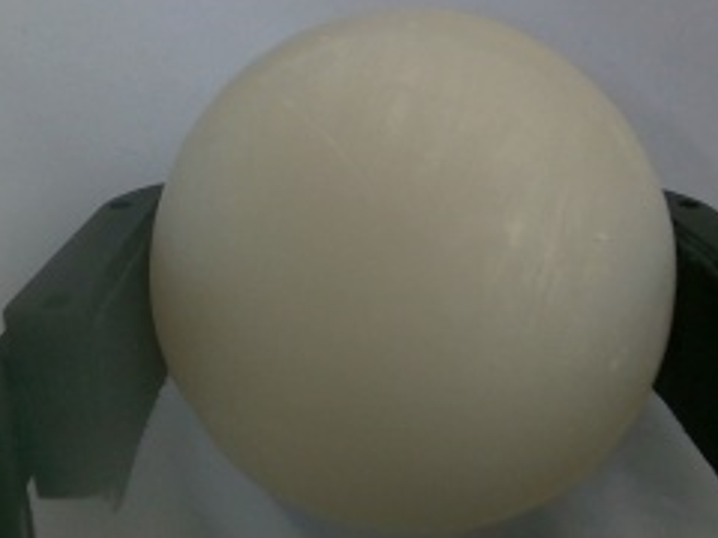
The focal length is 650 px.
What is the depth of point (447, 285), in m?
0.066
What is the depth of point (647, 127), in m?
0.115
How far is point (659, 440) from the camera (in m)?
0.108
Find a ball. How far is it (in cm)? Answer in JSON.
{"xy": [414, 258], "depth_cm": 6.6}
